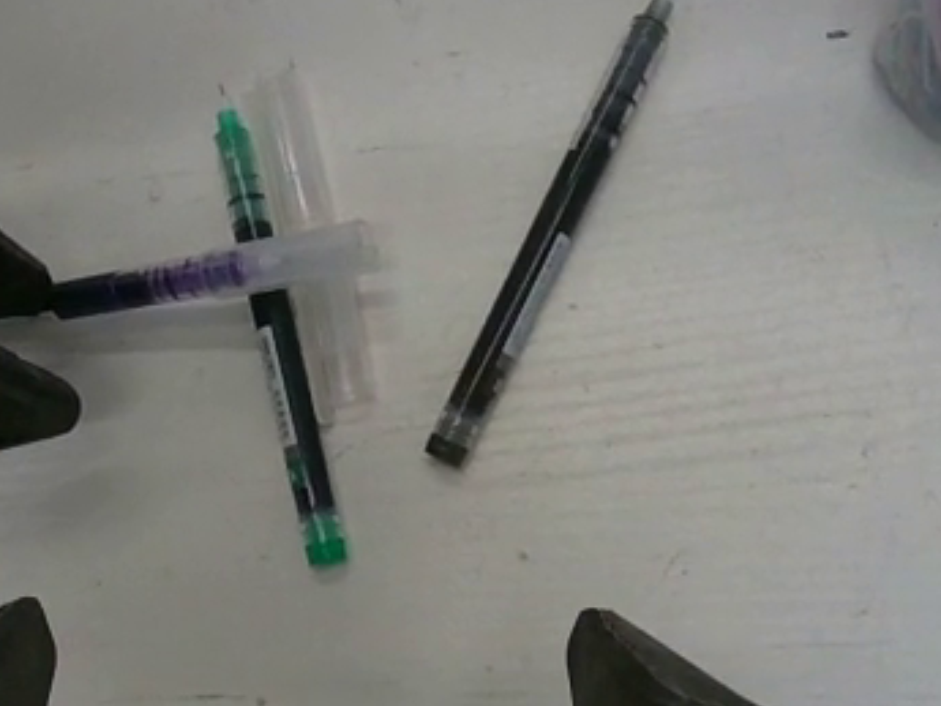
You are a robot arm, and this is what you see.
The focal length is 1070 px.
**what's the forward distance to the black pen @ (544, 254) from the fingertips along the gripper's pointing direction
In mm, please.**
119

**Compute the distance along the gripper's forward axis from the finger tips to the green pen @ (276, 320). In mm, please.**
118

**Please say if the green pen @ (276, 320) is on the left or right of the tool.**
left

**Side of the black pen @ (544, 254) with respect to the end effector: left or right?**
right

